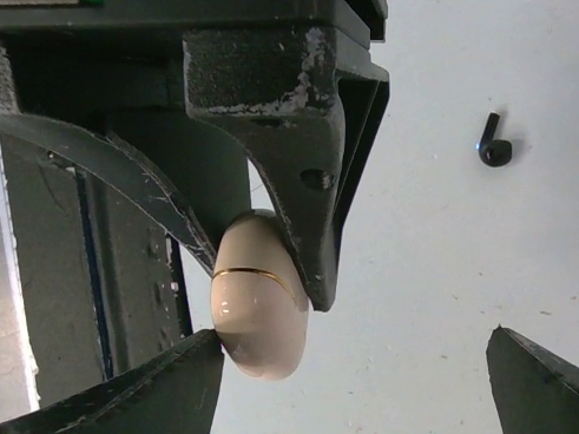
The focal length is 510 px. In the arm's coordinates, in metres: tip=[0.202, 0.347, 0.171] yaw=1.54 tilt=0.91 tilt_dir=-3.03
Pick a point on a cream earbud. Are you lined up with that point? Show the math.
Cream earbud: pixel (260, 304)
Spot straight below the gripper: (405, 311)
Error right in the image: about -0.023 m
Error up in the image: about 0.011 m
Image right, in the arm's axes = (cos(yaw), sin(yaw)) = (cos(1.54), sin(1.54)) = (0.031, 1.000)
Image up, in the arm's axes = (-sin(yaw), cos(yaw)) = (-1.000, 0.031)
Move = error right * image right + error up * image up = -0.023 * (0.031, 1.000) + 0.011 * (-1.000, 0.031) = (-0.012, -0.023) m
Goal = tip + move = (0.202, 0.347) + (-0.012, -0.023) = (0.190, 0.324) m
Length of the move = sqrt((-0.012)^2 + (-0.023)^2) = 0.026 m
Lined up (within 0.02 m)? 0.026 >= 0.02, so no
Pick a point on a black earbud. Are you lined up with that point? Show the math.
Black earbud: pixel (493, 148)
Spot straight below the gripper: (405, 311)
Error right in the image: about 0.050 m
Error up in the image: about 0.092 m
Image right, in the arm's axes = (cos(yaw), sin(yaw)) = (cos(1.54), sin(1.54)) = (0.031, 1.000)
Image up, in the arm's axes = (-sin(yaw), cos(yaw)) = (-1.000, 0.031)
Move = error right * image right + error up * image up = 0.050 * (0.031, 1.000) + 0.092 * (-1.000, 0.031) = (-0.090, 0.053) m
Goal = tip + move = (0.202, 0.347) + (-0.090, 0.053) = (0.112, 0.400) m
Length of the move = sqrt((-0.090)^2 + 0.053^2) = 0.104 m
Lined up (within 0.02 m)? 0.104 >= 0.02, so no
